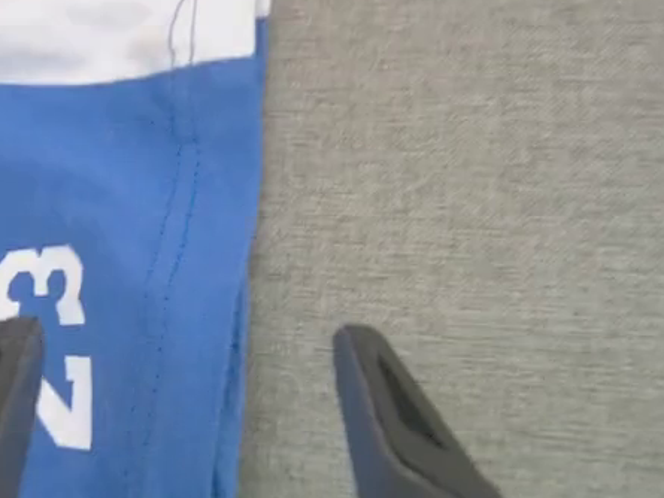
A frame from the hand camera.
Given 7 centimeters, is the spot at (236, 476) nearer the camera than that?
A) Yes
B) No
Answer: B)
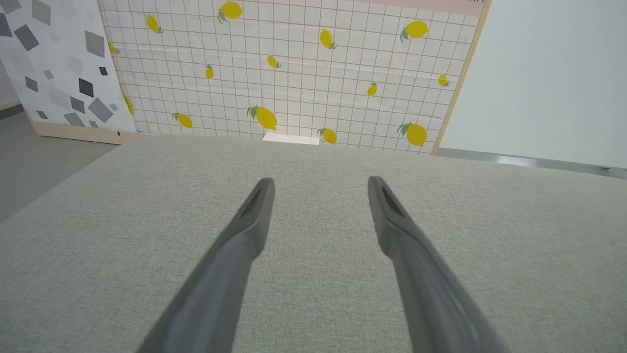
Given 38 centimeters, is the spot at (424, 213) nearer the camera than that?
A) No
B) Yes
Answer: B)
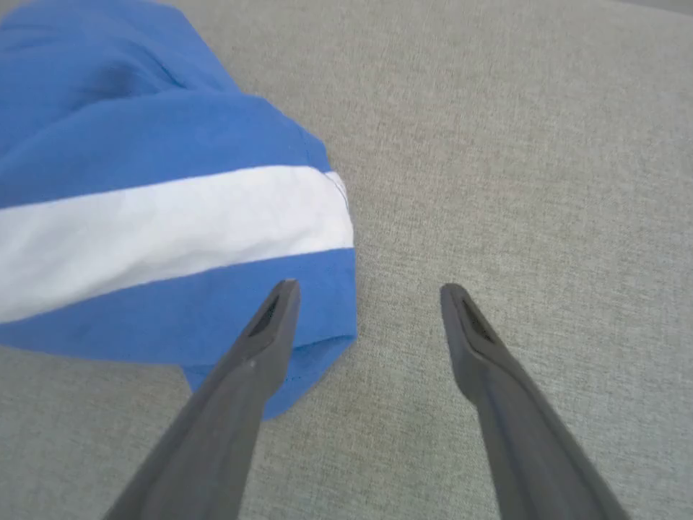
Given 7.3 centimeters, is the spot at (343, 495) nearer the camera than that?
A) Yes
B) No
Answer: B)
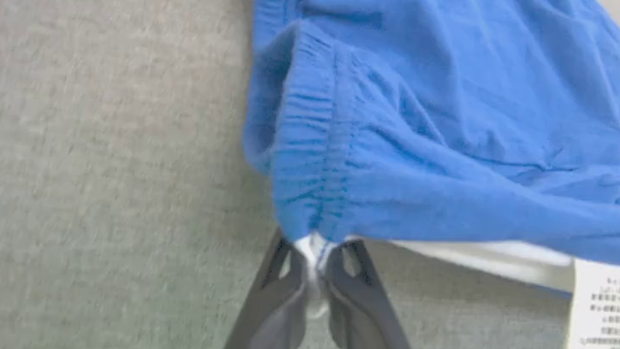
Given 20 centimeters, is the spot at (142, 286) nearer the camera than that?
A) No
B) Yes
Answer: B)
